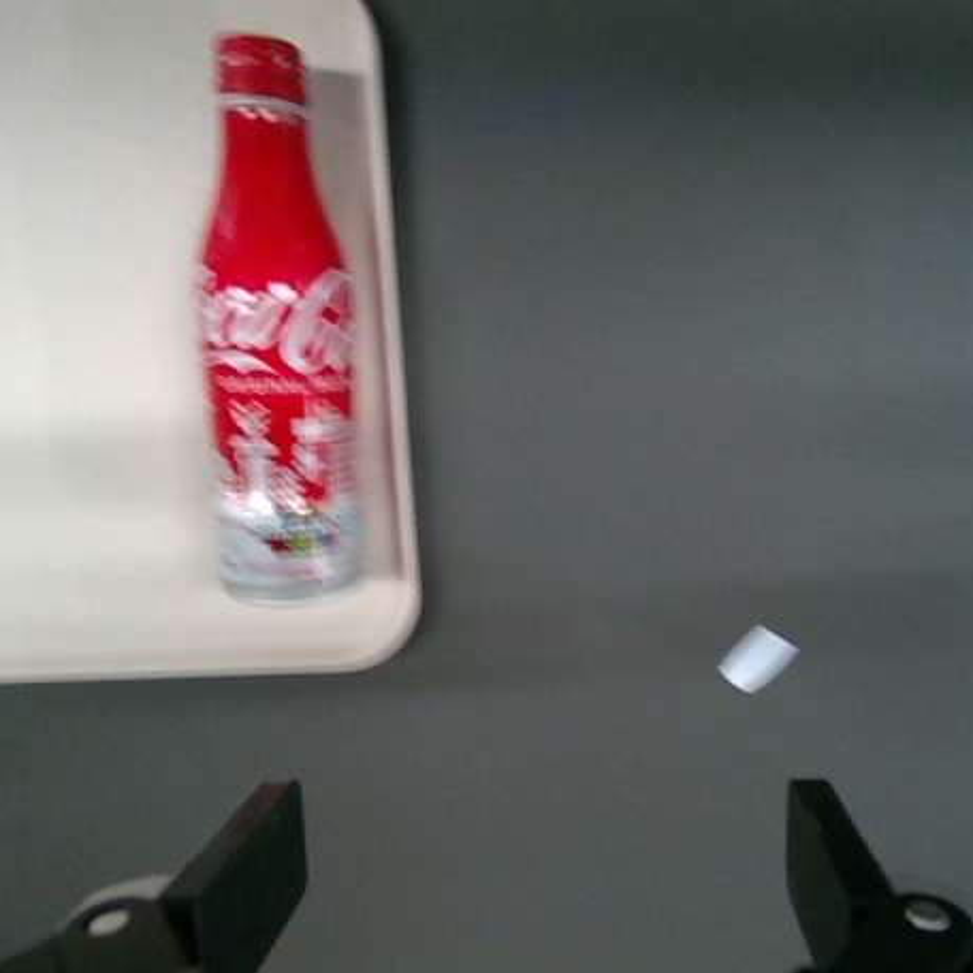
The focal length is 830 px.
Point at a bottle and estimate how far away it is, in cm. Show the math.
Pixel: (276, 297)
Endpoints: (199, 323), (354, 310)
Apparent size = sqrt((354 - 199)**2 + (323 - 310)**2) = 156 px
Physical size ~ 5.1 cm
Distance from the camera = focal length * physical size / apparent size = 830 * 5.1 / 156 = 27.1 cm
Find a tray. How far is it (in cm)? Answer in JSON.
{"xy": [58, 118], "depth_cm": 29.2}
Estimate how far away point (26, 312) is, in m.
0.307
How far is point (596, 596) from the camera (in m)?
0.352
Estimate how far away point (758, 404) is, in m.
0.336
